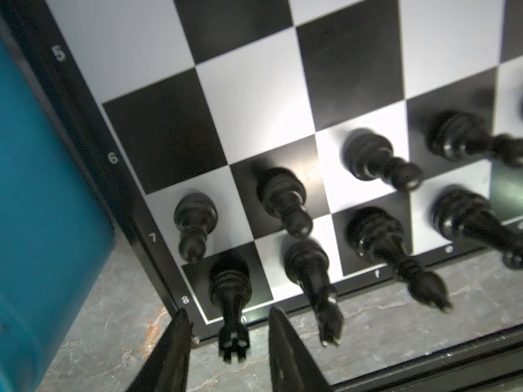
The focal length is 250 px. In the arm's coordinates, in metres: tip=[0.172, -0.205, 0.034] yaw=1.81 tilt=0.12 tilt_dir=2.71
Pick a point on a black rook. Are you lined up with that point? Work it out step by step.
Black rook: pixel (229, 289)
Where the gripper would land: (228, 321)
Gap right in the picture ≈ 0.001 m
Gap up in the picture ≈ 0.010 m
Picture right, in the arm's axes = (cos(yaw), sin(yaw)) = (cos(1.81), sin(1.81)) = (-0.237, 0.972)
Picture up, in the arm's axes = (-sin(yaw), cos(yaw)) = (-0.972, -0.237)
Move = gap right * picture right + gap up * picture up = 0.001 * (-0.237, 0.972) + 0.010 * (-0.972, -0.237) = (-0.010, -0.001) m
New position = tip + move = (0.172, -0.205) + (-0.010, -0.001) = (0.162, -0.206) m
Distance to move = sqrt((-0.010)^2 + (-0.001)^2) = 0.010 m
Lined up (within 0.02 m)? 0.010 < 0.02, so yes
